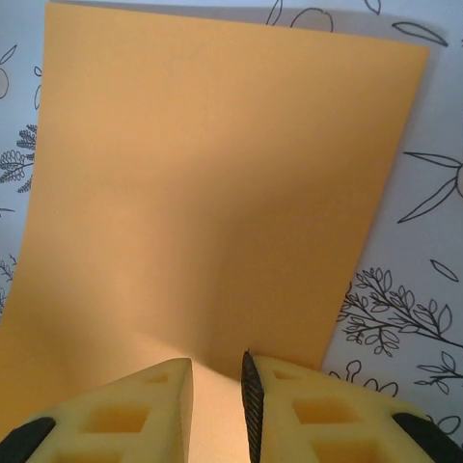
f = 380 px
To face the paper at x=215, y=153 head-on, the hand should translate 0.1 centimeters left and 5.1 centimeters up.
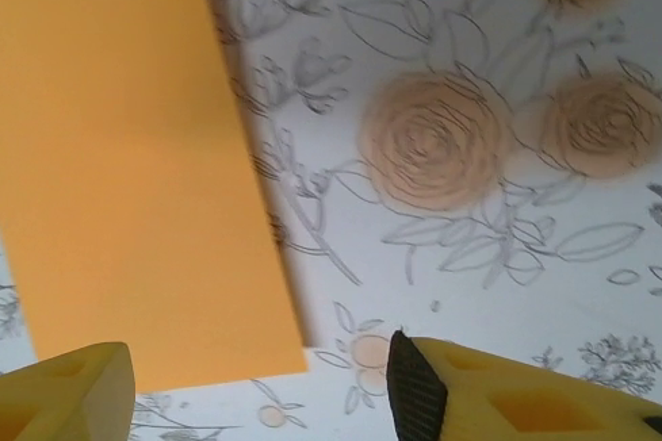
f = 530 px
To face the orange sheet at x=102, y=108 head-on, the hand should translate 5.2 centimeters left and 1.4 centimeters up.
